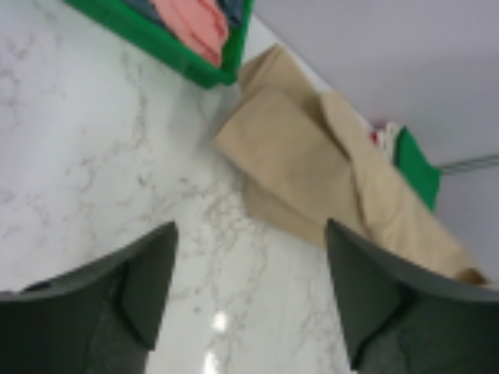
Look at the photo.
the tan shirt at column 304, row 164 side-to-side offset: 66 millimetres right.
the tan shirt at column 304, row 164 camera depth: 389 millimetres.
